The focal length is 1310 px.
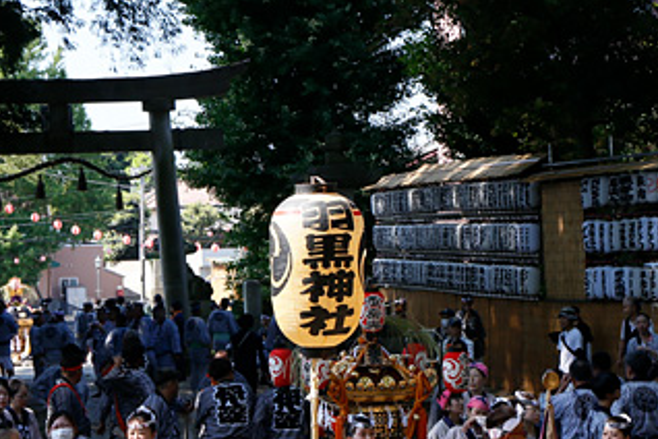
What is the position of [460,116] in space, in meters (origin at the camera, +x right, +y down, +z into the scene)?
(2.86, -2.23, 28.52)

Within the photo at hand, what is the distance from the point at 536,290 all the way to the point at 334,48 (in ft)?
35.1

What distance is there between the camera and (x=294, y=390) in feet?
40.8

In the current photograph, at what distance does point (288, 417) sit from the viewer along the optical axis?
1221cm

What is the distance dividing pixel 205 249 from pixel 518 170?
46839mm

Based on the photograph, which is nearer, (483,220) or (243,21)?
(483,220)

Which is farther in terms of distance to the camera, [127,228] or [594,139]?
[127,228]

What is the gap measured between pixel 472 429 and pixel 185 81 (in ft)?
53.3

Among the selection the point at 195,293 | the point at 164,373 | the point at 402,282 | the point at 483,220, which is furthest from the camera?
the point at 195,293

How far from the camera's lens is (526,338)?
2161cm

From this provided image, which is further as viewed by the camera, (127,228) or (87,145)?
(127,228)

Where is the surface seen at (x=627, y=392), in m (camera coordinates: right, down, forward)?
(2.81, 1.62, 12.16)

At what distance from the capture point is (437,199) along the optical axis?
24.8m

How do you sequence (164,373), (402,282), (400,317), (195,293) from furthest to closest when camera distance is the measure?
(195,293), (402,282), (400,317), (164,373)

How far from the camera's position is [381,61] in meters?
30.4

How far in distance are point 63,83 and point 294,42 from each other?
21.7 feet

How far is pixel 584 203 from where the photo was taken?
19512mm

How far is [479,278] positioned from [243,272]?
13.3m

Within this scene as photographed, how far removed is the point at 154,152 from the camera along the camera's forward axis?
27.8 metres

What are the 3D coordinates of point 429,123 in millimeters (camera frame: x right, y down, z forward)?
(2322, -2221, 30304)

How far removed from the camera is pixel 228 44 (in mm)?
30816

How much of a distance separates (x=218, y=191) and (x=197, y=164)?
3.46 m

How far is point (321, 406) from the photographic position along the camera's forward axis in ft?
37.8
